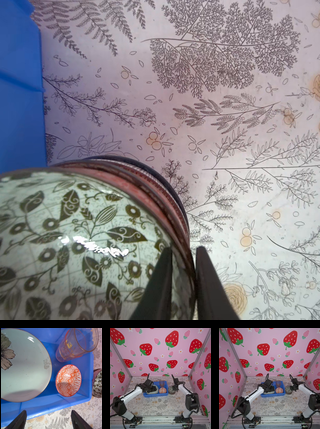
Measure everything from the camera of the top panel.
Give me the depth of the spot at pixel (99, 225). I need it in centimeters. I'd say 13.4 cm.
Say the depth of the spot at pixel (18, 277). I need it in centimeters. 12.0 cm from the camera.
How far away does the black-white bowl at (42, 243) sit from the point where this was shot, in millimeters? It's 127 mm away.
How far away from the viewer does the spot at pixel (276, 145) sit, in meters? Estimated at 0.178 m.
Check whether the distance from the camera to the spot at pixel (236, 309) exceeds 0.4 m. no
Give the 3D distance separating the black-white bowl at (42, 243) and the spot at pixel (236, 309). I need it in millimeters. 204 mm or so.
